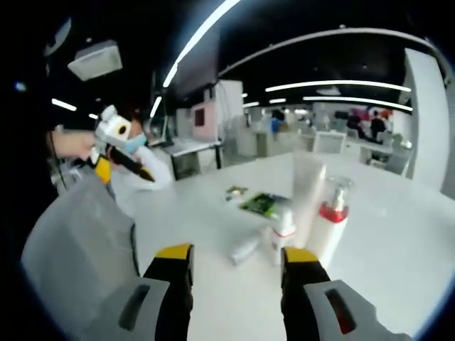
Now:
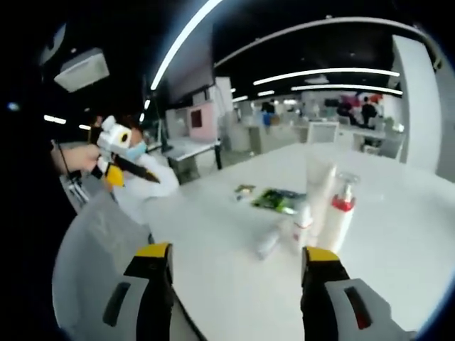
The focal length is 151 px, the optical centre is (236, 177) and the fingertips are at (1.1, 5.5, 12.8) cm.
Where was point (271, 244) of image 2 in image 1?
[247, 251]
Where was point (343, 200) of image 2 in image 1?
[333, 209]
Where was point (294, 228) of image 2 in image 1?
[273, 236]
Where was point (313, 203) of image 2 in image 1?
[298, 209]
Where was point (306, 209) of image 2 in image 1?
[288, 216]
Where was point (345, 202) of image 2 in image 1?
[336, 210]
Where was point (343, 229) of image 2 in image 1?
[331, 242]
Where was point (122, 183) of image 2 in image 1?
[109, 177]
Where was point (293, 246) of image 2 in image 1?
[272, 255]
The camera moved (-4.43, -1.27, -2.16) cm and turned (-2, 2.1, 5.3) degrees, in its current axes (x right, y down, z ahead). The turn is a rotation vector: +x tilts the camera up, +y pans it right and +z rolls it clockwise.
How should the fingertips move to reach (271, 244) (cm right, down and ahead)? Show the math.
Same point in image 1: (247, 251)
Lens distortion: too large to triangulate
Depth by eye ≈ 27.4 cm
Right of the camera ≈ 7.0 cm
Down from the camera ≈ 13.4 cm
From the fingertips = (right, down, depth) - fingertips = (7.0, 13.4, 27.4) - (1.1, 5.5, 12.8) = (5.9, 7.9, 14.6) cm
Between the fingers? no
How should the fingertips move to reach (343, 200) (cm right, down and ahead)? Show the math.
Same point in image 1: (333, 209)
Lens distortion: too large to triangulate
Depth by eye ≈ 18.7 cm
Right of the camera ≈ 16.2 cm
Down from the camera ≈ 3.5 cm
From the fingertips = (right, down, depth) - fingertips = (16.2, 3.5, 18.7) - (1.1, 5.5, 12.8) = (15.1, -2.0, 5.9) cm
Between the fingers? no
